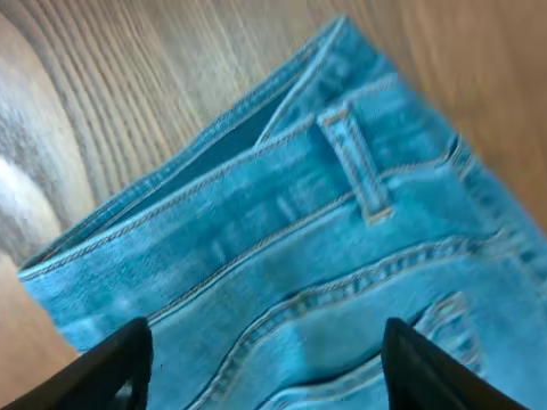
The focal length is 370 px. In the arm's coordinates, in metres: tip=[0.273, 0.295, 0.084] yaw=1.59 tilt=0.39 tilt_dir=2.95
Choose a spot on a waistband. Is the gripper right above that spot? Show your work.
Waistband: at (225, 216)
Spot straight below the gripper: (252, 256)
Offset right in the picture ≈ -0.015 m
Offset up in the picture ≈ 0.020 m
Picture right, in the arm's axes = (cos(yaw), sin(yaw)) = (cos(1.59), sin(1.59)) = (-0.019, 1.000)
Picture up, in the arm's axes = (-sin(yaw), cos(yaw)) = (-1.000, -0.019)
Move = offset right · picture right + offset up · picture up = -0.015 · (-0.019, 1.000) + 0.020 · (-1.000, -0.019) = (-0.020, -0.015) m
Target = tip + move = (0.273, 0.295) + (-0.020, -0.015) = (0.253, 0.280) m
Length of the move = √((-0.020)² + (-0.015)²) = 0.025 m
Lined up (within 0.02 m)? 0.025 ≥ 0.02, so no
